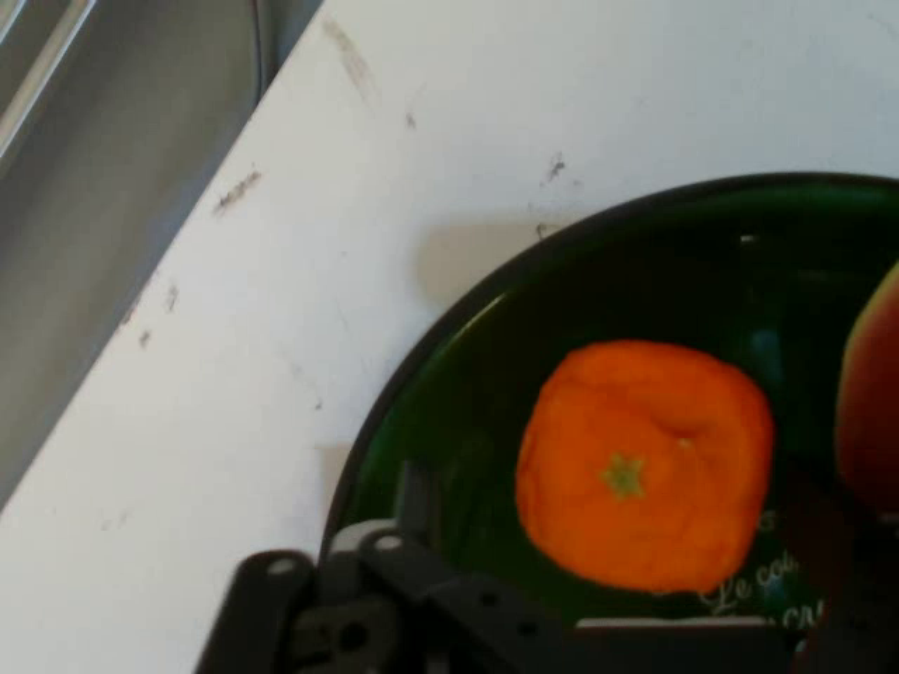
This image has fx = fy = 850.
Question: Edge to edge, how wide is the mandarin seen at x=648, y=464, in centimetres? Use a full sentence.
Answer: The width across the mandarin seen at x=648, y=464 works out to 5.3 centimetres.

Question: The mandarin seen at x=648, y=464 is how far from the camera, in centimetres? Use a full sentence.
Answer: The mandarin seen at x=648, y=464 has a depth from the camera of 18.5 centimetres.

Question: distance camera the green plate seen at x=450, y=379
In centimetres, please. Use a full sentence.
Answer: From the viewpoint of this photo, the green plate seen at x=450, y=379 is 20.2 centimetres away.

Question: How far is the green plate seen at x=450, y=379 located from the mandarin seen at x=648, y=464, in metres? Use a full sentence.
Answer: The distance separating the green plate seen at x=450, y=379 and the mandarin seen at x=648, y=464 is roughly 0.049 metres.

